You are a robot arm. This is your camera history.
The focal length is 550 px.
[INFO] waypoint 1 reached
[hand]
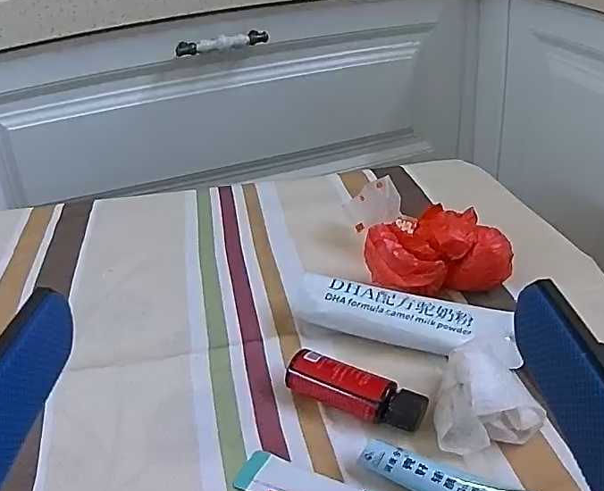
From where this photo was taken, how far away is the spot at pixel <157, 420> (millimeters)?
272 mm.
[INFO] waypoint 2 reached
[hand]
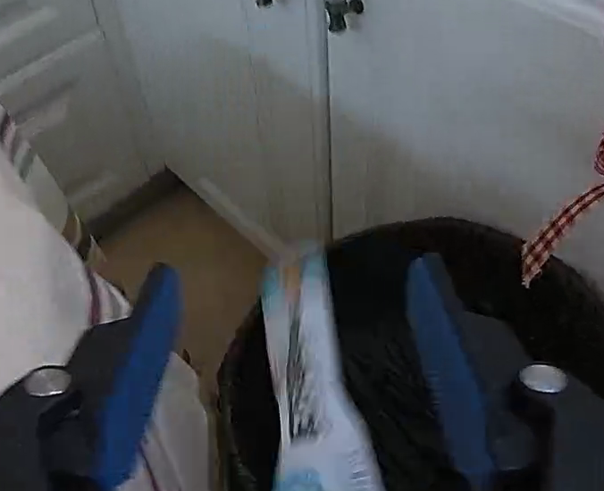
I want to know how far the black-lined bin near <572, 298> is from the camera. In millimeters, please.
370 mm.
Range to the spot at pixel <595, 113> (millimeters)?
285 mm.
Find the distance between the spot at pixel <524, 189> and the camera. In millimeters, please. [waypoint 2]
367 mm.
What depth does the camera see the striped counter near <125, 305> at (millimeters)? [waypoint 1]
353 mm.
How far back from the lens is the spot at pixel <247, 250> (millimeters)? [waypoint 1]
404 mm.
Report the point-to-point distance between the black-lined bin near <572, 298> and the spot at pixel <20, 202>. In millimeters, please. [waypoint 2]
361 mm.
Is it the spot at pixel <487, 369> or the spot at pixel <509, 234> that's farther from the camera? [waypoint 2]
The spot at pixel <509, 234>.
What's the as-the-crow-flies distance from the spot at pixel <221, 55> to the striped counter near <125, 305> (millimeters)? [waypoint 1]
421 mm.
